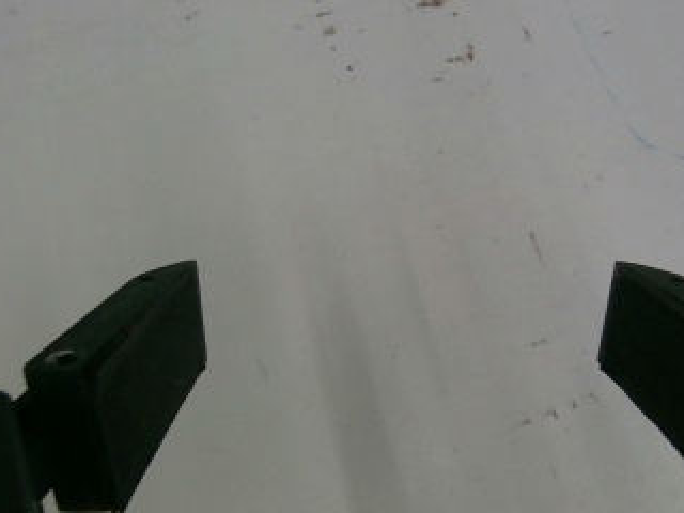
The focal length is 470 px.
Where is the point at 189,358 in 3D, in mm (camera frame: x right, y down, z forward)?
(-30, 20, 92)

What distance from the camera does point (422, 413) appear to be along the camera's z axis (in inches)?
7.15

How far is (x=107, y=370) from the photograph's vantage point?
0.215 feet

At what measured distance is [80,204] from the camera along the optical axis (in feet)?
0.68

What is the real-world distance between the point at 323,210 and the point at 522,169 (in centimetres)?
9.0

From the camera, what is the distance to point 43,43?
22.6 cm

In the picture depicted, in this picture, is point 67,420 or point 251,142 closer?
point 67,420

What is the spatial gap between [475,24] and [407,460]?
20.1 centimetres

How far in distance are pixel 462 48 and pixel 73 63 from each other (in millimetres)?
185

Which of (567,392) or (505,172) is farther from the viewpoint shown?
(505,172)

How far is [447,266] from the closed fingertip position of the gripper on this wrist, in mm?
89

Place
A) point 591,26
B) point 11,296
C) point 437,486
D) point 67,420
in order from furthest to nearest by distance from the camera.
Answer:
point 591,26 > point 11,296 > point 437,486 > point 67,420

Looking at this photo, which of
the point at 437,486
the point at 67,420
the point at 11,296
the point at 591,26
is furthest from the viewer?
the point at 591,26

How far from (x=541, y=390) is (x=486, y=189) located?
0.09 m

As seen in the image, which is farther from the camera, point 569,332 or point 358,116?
point 358,116

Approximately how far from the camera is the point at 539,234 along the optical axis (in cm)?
19.8

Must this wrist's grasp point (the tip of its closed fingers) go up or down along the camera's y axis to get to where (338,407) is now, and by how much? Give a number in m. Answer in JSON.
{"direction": "down", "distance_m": 0.053}

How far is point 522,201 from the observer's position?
20.1 cm

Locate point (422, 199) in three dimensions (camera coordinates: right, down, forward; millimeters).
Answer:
(35, -25, 203)

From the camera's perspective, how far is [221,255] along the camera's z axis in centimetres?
19.9

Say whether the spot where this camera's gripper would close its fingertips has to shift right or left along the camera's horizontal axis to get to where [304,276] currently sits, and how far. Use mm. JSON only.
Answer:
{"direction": "left", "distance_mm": 28}

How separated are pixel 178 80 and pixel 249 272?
0.326ft

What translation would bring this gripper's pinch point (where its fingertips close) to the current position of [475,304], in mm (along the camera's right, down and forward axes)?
(43, 14, 79)

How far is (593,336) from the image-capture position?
0.613ft

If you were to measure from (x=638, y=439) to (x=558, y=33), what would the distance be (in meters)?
0.19

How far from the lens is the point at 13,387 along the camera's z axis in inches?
7.44

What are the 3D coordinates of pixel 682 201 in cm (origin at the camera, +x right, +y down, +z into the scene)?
(15.1, -2.4, 19.9)
